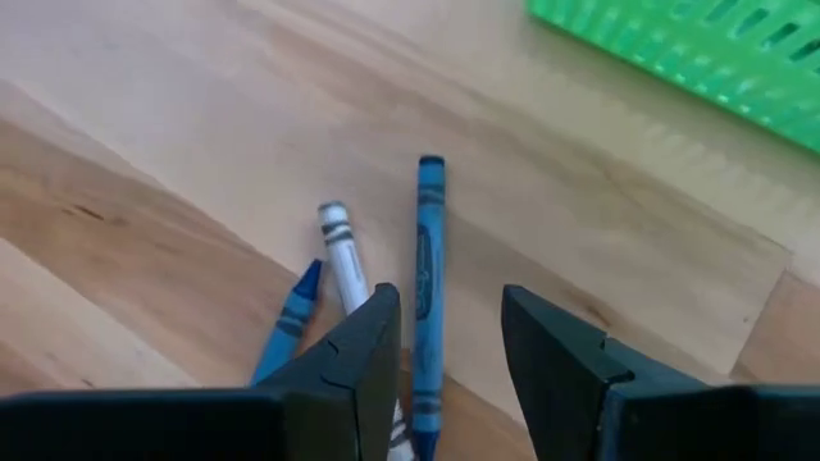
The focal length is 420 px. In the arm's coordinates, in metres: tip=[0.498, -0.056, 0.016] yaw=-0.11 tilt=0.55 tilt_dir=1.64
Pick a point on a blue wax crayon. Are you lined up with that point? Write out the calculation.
Blue wax crayon: pixel (297, 311)
Spot straight below the gripper: (459, 301)
Offset right in the picture: about -0.049 m
Offset up in the picture: about -0.003 m
Picture right, in the arm's axes = (cos(yaw), sin(yaw)) = (cos(-0.11), sin(-0.11)) = (0.994, -0.110)
Picture up, in the arm's axes = (-sin(yaw), cos(yaw)) = (0.110, 0.994)
Move = offset right * picture right + offset up * picture up = -0.049 * (0.994, -0.110) + (-0.003) * (0.110, 0.994) = (-0.049, 0.002) m
New position = tip + move = (0.498, -0.056) + (-0.049, 0.002) = (0.449, -0.054) m
Distance to move = sqrt((-0.049)^2 + 0.002^2) = 0.049 m
Lined up (within 0.02 m)? 0.049 >= 0.02, so no
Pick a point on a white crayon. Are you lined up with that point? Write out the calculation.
White crayon: pixel (337, 231)
Spot straight below the gripper: (459, 301)
Offset right in the picture: about -0.037 m
Offset up in the picture: about 0.021 m
Picture right, in the arm's axes = (cos(yaw), sin(yaw)) = (cos(-0.11), sin(-0.11)) = (0.994, -0.110)
Picture up, in the arm's axes = (-sin(yaw), cos(yaw)) = (0.110, 0.994)
Move = offset right * picture right + offset up * picture up = -0.037 * (0.994, -0.110) + 0.021 * (0.110, 0.994) = (-0.034, 0.025) m
New position = tip + move = (0.498, -0.056) + (-0.034, 0.025) = (0.464, -0.031) m
Distance to move = sqrt((-0.034)^2 + 0.025^2) = 0.042 m
Lined up (within 0.02 m)? 0.042 >= 0.02, so no
